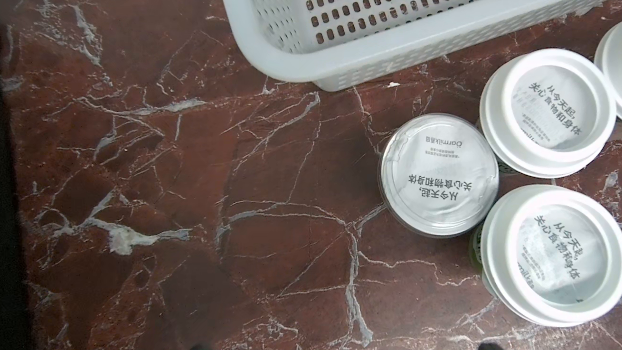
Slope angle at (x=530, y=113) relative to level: 4 deg
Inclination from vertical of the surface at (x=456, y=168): 84 deg
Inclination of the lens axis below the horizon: 76 deg
